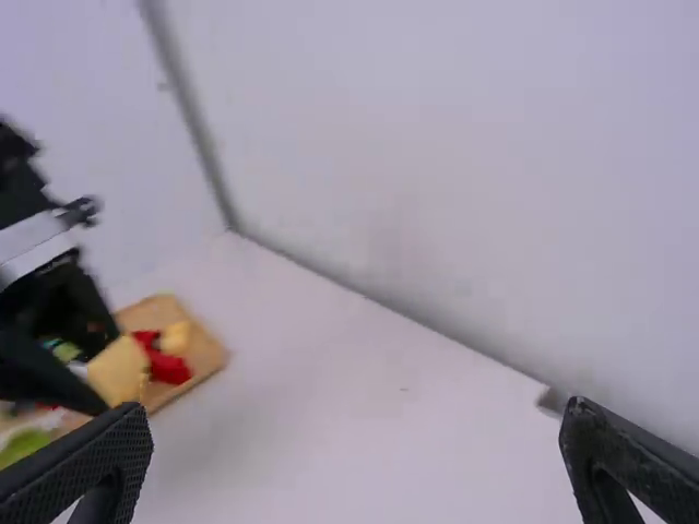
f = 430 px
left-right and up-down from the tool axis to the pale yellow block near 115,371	left by 14.4 centimeters; down by 9.7 centimeters
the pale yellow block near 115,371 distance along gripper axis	13.4 centimeters
